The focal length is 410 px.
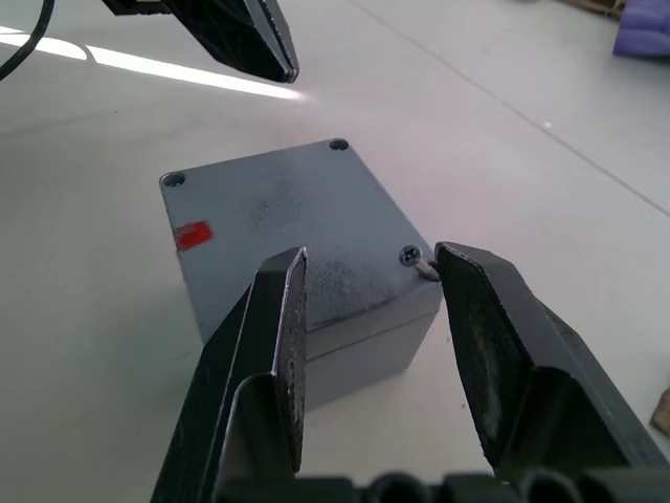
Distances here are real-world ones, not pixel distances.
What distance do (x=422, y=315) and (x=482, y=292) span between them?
0.172ft

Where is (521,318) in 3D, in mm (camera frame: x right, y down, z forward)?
(30, 11, 65)

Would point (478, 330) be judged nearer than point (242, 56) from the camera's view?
Yes

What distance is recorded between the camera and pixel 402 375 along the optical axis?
0.154 metres

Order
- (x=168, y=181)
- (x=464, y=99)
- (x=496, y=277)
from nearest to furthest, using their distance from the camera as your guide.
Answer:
(x=496, y=277) → (x=168, y=181) → (x=464, y=99)

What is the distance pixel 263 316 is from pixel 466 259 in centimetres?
4.2

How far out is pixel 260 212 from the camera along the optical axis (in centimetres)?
13.0

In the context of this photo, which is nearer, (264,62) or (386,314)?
(386,314)

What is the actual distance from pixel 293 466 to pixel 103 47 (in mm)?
362

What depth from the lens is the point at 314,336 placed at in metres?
0.106

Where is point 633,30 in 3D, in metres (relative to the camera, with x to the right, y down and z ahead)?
(0.268, -0.195, 0.362)

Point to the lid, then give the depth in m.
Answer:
[288,214], 0.130 m

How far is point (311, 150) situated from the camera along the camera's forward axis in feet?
0.509

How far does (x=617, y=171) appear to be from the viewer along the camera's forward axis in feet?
0.849

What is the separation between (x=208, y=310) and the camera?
0.105 m

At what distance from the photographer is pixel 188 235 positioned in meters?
0.124

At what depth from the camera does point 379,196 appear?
139 millimetres

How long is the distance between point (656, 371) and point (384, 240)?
0.131 metres
